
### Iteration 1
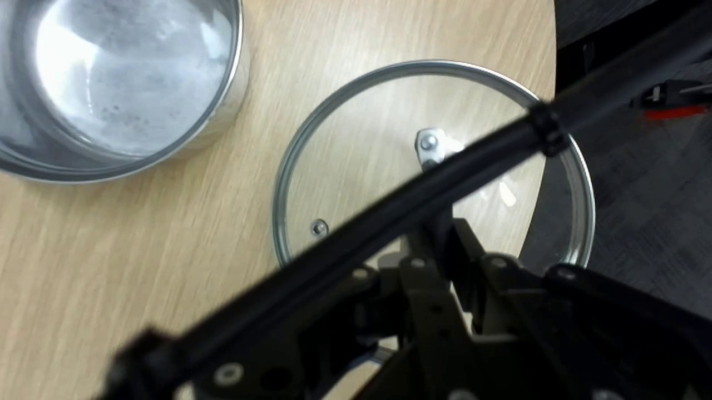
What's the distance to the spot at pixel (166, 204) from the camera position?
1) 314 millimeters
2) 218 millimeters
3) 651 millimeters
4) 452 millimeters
1
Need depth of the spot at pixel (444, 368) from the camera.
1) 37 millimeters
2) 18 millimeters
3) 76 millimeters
3
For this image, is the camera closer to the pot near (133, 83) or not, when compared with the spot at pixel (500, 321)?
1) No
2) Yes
1
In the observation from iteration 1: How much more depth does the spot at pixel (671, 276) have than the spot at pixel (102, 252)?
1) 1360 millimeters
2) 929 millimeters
2

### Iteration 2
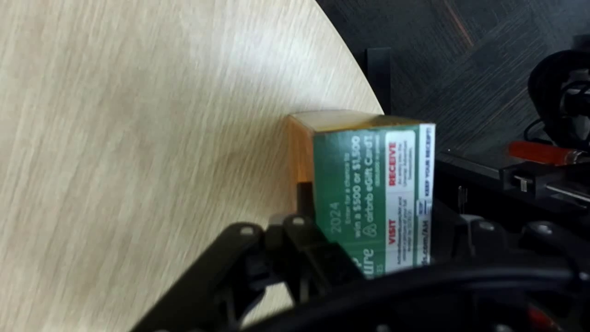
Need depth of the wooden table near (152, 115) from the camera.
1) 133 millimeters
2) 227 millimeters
2
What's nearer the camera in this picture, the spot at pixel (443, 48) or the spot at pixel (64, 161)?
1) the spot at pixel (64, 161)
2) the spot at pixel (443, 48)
1
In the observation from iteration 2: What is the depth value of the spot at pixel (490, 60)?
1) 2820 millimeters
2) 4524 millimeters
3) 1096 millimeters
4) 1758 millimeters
3
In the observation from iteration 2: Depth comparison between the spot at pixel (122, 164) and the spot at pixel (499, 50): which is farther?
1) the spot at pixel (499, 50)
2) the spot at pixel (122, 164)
1
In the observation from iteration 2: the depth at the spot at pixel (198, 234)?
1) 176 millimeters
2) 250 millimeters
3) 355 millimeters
2
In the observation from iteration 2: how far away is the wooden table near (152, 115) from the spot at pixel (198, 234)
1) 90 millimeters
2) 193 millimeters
1
